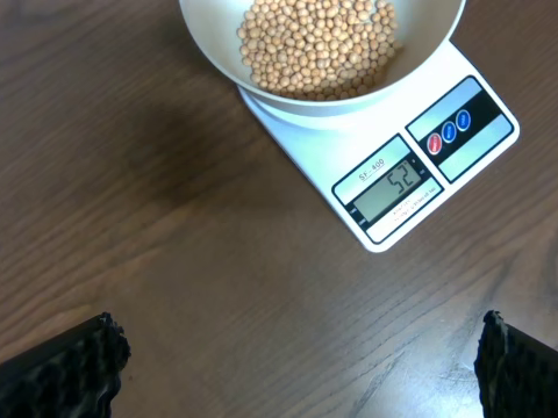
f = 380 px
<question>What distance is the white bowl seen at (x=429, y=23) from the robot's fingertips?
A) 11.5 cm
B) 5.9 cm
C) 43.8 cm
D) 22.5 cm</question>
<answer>D)</answer>
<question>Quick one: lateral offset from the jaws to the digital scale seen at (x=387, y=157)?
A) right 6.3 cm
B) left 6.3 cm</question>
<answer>A)</answer>
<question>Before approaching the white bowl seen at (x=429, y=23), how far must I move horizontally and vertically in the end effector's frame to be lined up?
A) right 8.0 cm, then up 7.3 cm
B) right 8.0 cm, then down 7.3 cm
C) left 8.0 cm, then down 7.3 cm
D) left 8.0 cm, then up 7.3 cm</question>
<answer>A)</answer>
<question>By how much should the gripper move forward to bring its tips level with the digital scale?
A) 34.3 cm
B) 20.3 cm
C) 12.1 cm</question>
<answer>B)</answer>
